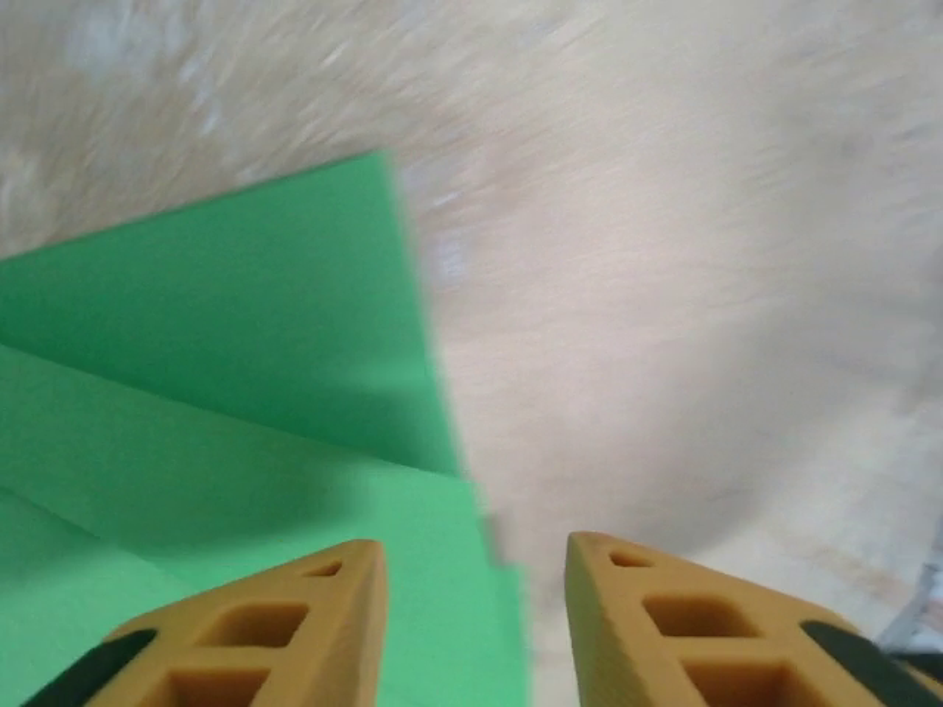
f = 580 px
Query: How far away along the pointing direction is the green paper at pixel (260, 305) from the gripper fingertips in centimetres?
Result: That'd be 2.1 cm.
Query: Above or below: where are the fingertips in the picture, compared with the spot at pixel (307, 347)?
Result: In the picture, the fingertips are below the spot at pixel (307, 347).
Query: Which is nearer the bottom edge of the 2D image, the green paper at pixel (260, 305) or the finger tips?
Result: The finger tips are closer to the bottom edge than the green paper at pixel (260, 305).
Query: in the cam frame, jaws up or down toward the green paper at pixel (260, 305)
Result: Nudge it up.
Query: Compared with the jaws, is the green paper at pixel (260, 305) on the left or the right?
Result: For the green paper at pixel (260, 305), it's left.
